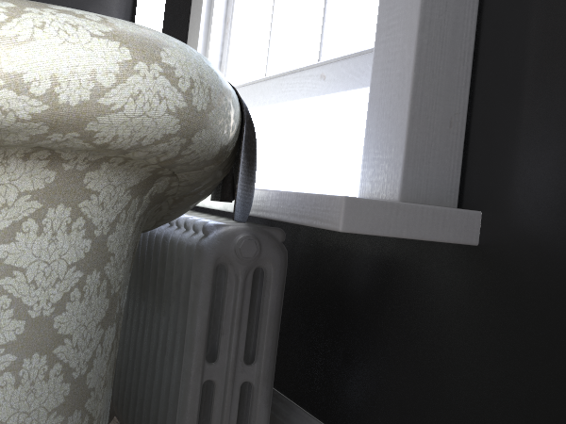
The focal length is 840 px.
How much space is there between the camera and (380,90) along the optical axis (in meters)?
1.78

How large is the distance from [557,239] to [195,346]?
3.12ft

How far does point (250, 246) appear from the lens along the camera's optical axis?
2.06 metres

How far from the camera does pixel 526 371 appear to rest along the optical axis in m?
1.49

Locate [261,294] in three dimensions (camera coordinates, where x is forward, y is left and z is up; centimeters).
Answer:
(220, 6, -21)

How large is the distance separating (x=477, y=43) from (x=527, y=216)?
0.40 meters

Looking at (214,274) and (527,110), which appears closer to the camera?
(527,110)

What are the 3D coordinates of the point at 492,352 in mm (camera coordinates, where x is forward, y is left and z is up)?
(1581, -384, -258)

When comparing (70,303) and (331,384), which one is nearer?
(70,303)

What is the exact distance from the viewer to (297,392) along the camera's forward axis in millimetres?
2369

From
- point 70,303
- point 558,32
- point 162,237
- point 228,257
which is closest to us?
point 70,303

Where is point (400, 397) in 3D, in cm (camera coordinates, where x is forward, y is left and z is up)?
(186, -25, -40)

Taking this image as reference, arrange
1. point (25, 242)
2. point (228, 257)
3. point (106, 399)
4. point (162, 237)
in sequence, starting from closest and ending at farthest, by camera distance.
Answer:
point (25, 242) < point (106, 399) < point (228, 257) < point (162, 237)

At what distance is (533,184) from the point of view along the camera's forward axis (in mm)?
1516

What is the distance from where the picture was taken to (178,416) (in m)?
2.06

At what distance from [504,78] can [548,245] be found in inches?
13.8

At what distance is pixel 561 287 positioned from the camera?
143 centimetres

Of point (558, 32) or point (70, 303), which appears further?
point (558, 32)

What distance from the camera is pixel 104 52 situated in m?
1.09

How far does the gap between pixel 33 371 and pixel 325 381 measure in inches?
41.8

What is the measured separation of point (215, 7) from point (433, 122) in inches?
66.3

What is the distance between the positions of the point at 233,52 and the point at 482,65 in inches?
61.7

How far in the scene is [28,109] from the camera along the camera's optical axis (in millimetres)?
1040
